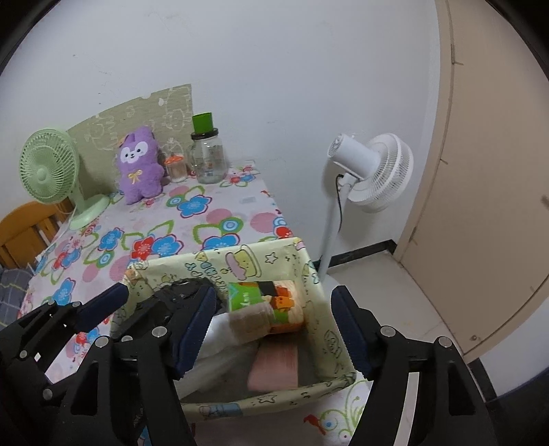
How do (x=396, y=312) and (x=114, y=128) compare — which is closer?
(x=114, y=128)

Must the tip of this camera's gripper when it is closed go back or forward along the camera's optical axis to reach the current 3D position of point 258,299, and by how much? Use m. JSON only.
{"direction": "forward", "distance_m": 0.070}

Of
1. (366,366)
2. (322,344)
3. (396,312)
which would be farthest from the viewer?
(396,312)

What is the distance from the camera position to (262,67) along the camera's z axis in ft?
1.596

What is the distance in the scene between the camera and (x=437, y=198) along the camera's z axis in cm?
81.2

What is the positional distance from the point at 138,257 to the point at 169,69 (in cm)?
52.3

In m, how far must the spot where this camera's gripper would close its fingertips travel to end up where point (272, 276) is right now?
0.110

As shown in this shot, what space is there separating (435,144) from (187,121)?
3.490ft

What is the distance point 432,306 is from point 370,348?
1.358 m

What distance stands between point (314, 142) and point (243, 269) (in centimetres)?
62.1

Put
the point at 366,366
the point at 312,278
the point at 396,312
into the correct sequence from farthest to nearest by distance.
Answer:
the point at 396,312 > the point at 312,278 > the point at 366,366

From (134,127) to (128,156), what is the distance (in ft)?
0.395

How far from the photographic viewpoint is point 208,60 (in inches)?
16.93

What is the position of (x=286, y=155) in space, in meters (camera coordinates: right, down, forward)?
(0.048, -0.277, 0.702)

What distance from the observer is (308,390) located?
10.9 cm

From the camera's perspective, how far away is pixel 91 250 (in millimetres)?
358

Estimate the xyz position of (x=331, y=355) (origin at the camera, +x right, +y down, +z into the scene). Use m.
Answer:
(0.046, 0.093, 0.141)

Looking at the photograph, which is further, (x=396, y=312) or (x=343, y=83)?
(x=396, y=312)

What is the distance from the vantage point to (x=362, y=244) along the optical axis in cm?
116.5

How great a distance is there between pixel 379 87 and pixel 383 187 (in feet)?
1.454

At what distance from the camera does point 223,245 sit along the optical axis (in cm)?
35.8

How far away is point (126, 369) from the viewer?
0.059 meters

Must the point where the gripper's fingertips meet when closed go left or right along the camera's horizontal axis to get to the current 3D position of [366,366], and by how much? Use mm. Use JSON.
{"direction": "right", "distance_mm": 32}

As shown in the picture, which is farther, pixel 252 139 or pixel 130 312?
pixel 252 139

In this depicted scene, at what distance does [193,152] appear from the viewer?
0.489m

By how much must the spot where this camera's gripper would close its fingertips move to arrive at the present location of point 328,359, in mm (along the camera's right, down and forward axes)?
(44, 63, 15)

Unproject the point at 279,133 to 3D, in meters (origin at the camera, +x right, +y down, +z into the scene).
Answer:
(0.021, -0.336, 0.641)
